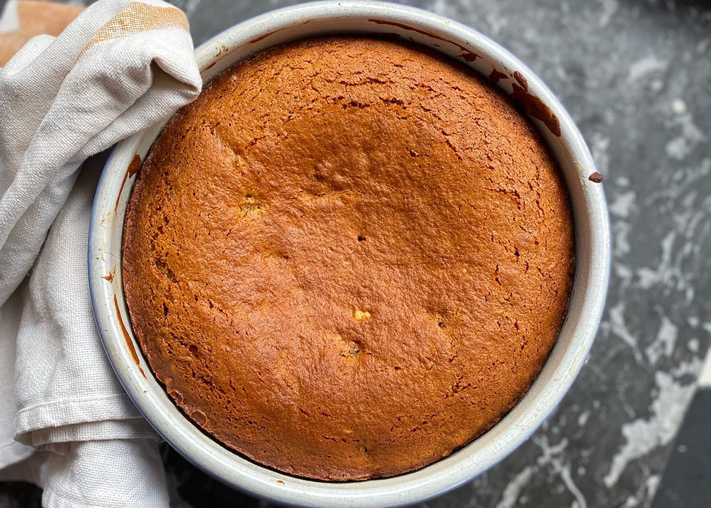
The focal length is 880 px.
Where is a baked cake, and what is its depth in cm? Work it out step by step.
Position in the image: (347, 258)
Opposite edges: (134, 318), (567, 197)
Span in the image = √((567 - 134)² + (318 - 197)²) = 450 px
True span ≈ 20.0 cm
Distance = focal length × true span / span in the image = 880 × 20.0 / 450 = 39.1 cm
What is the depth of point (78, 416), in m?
0.396
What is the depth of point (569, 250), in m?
0.404
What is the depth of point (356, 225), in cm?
40.1
